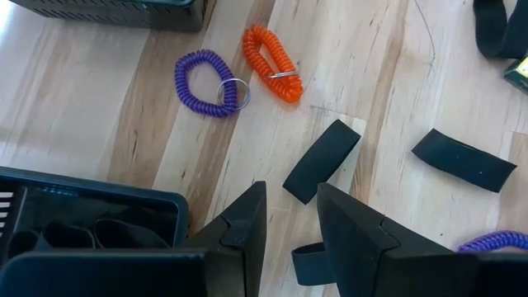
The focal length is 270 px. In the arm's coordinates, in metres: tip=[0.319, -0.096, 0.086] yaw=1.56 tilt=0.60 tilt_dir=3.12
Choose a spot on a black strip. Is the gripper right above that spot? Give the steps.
Black strip: at (454, 157)
Spot straight below the gripper: (280, 205)
Offset right in the image: about 0.105 m
Offset up in the image: about 0.028 m
Image right, in the arm's axes = (cos(yaw), sin(yaw)) = (cos(1.56), sin(1.56)) = (0.011, 1.000)
Image up, in the arm's axes = (-sin(yaw), cos(yaw)) = (-1.000, 0.011)
Move = offset right * image right + offset up * image up = 0.105 * (0.011, 1.000) + 0.028 * (-1.000, 0.011) = (-0.027, 0.105) m
Target = tip + move = (0.319, -0.096) + (-0.027, 0.105) = (0.292, 0.009) m
Length of the move = sqrt((-0.027)^2 + 0.105^2) = 0.108 m
Lined up (within 0.02 m)? 0.108 >= 0.02, so no
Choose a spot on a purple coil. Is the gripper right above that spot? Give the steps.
Purple coil: at (204, 56)
Spot straight below the gripper: (280, 205)
Offset right in the image: about -0.054 m
Offset up in the image: about 0.106 m
Image right, in the arm's axes = (cos(yaw), sin(yaw)) = (cos(1.56), sin(1.56)) = (0.011, 1.000)
Image up, in the arm's axes = (-sin(yaw), cos(yaw)) = (-1.000, 0.011)
Move = offset right * image right + offset up * image up = -0.054 * (0.011, 1.000) + 0.106 * (-1.000, 0.011) = (-0.107, -0.053) m
Target = tip + move = (0.319, -0.096) + (-0.107, -0.053) = (0.212, -0.149) m
Length of the move = sqrt((-0.107)^2 + (-0.053)^2) = 0.119 m
Lined up (within 0.02 m)? 0.119 >= 0.02, so no
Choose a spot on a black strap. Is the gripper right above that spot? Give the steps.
Black strap: at (501, 34)
Spot straight below the gripper: (280, 205)
Offset right in the image: about 0.144 m
Offset up in the image: about 0.108 m
Image right, in the arm's axes = (cos(yaw), sin(yaw)) = (cos(1.56), sin(1.56)) = (0.011, 1.000)
Image up, in the arm's axes = (-sin(yaw), cos(yaw)) = (-1.000, 0.011)
Move = offset right * image right + offset up * image up = 0.144 * (0.011, 1.000) + 0.108 * (-1.000, 0.011) = (-0.106, 0.145) m
Target = tip + move = (0.319, -0.096) + (-0.106, 0.145) = (0.213, 0.049) m
Length of the move = sqrt((-0.106)^2 + 0.145^2) = 0.180 m
Lined up (within 0.02 m)? 0.180 >= 0.02, so no
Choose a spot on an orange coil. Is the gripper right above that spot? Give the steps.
Orange coil: at (285, 86)
Spot straight below the gripper: (280, 205)
Offset right in the image: about 0.003 m
Offset up in the image: about 0.078 m
Image right, in the arm's axes = (cos(yaw), sin(yaw)) = (cos(1.56), sin(1.56)) = (0.011, 1.000)
Image up, in the arm's axes = (-sin(yaw), cos(yaw)) = (-1.000, 0.011)
Move = offset right * image right + offset up * image up = 0.003 * (0.011, 1.000) + 0.078 * (-1.000, 0.011) = (-0.078, 0.004) m
Target = tip + move = (0.319, -0.096) + (-0.078, 0.004) = (0.241, -0.092) m
Length of the move = sqrt((-0.078)^2 + 0.004^2) = 0.078 m
Lined up (within 0.02 m)? 0.078 >= 0.02, so no
